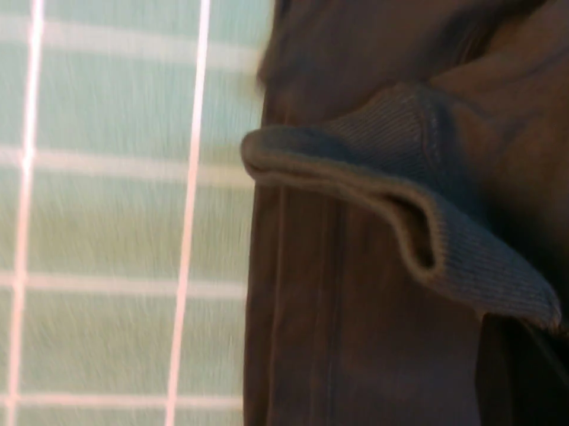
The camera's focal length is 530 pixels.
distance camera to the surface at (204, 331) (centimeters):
18.2
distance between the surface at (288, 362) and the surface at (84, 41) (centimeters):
12.0
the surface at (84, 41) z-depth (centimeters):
16.9
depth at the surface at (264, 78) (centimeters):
17.4
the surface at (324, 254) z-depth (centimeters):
17.8
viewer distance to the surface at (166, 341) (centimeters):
18.0
